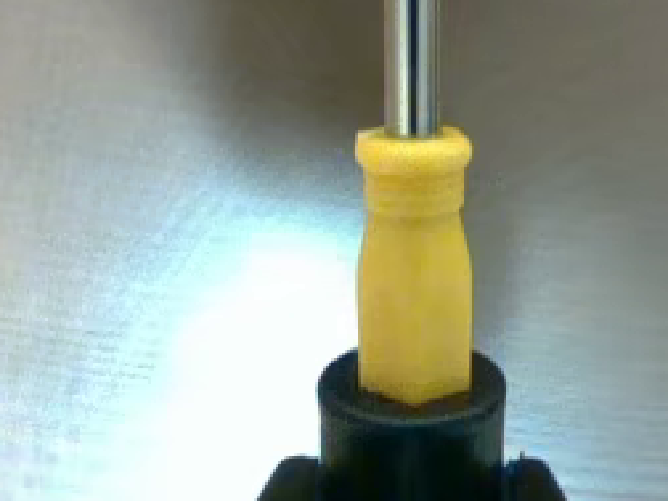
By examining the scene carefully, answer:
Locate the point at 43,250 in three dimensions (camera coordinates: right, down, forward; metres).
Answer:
(-0.055, 0.000, 0.171)

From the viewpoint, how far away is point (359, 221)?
166 mm

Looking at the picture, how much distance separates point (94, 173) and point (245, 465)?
6.6cm

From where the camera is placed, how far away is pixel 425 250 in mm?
78

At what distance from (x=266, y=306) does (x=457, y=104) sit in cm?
5.4

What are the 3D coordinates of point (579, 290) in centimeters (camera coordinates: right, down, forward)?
(4.9, 0.8, 16.8)

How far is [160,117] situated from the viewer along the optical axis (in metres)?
0.163

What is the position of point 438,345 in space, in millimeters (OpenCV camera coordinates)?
(10, 9, 79)

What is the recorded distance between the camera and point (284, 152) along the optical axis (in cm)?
16.3

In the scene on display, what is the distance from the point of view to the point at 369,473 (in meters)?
0.079

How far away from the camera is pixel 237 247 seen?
0.169 meters

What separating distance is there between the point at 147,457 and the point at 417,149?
125 mm

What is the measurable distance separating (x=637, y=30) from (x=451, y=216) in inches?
3.76

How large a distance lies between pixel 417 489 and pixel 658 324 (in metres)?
0.109

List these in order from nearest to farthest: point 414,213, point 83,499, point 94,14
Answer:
point 414,213 → point 94,14 → point 83,499

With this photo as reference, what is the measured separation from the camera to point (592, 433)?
0.177 meters

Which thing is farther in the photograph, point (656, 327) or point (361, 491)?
point (656, 327)

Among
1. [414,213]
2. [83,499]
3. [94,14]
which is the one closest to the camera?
[414,213]

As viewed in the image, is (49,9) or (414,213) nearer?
(414,213)

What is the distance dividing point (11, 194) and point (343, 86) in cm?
6.6

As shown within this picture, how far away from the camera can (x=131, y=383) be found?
0.584 ft

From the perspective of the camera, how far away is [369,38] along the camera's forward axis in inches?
6.17

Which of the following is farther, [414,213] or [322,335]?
[322,335]
